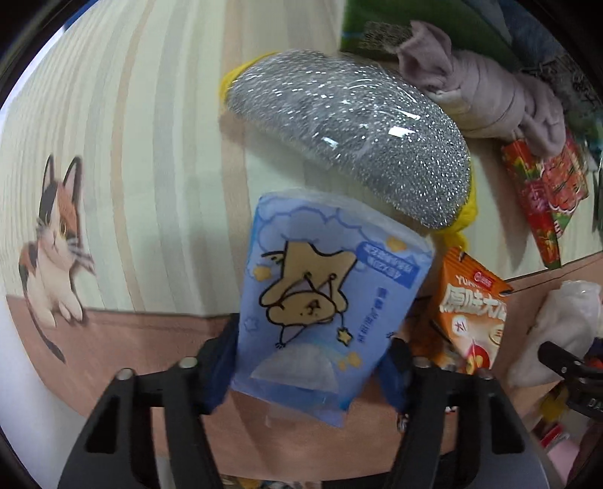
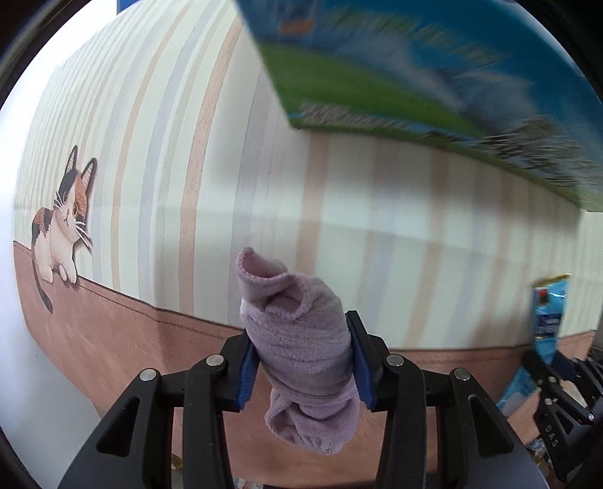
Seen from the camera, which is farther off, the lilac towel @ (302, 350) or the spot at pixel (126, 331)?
the spot at pixel (126, 331)
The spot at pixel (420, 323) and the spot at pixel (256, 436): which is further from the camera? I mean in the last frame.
It's the spot at pixel (256, 436).
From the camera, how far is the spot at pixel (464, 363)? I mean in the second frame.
About 6 inches.
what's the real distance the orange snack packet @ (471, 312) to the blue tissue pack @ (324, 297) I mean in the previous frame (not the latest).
I'd say 3 inches.
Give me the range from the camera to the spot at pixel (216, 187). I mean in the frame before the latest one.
4 inches, roughly.
